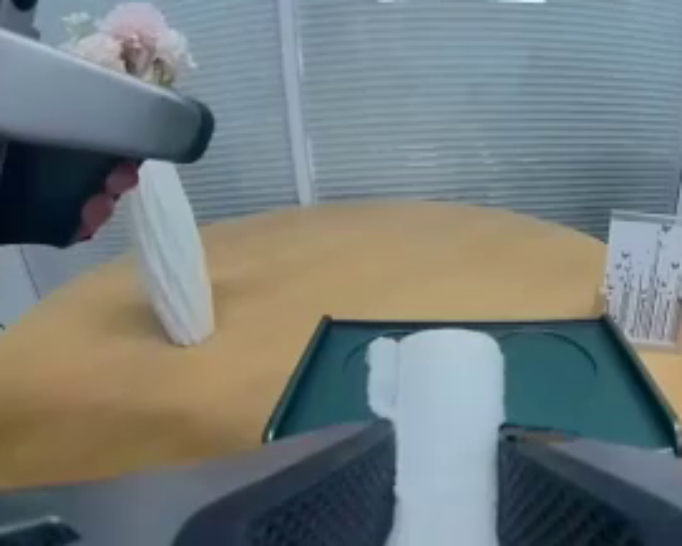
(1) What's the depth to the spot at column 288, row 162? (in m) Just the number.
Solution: 1.017
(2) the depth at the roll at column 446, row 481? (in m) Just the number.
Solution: 0.103
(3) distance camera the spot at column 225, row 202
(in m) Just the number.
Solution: 1.097
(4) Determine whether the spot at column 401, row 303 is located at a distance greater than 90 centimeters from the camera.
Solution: Nope.
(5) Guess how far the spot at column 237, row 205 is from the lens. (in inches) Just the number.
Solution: 43.0
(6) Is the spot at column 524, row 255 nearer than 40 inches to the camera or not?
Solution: Yep.
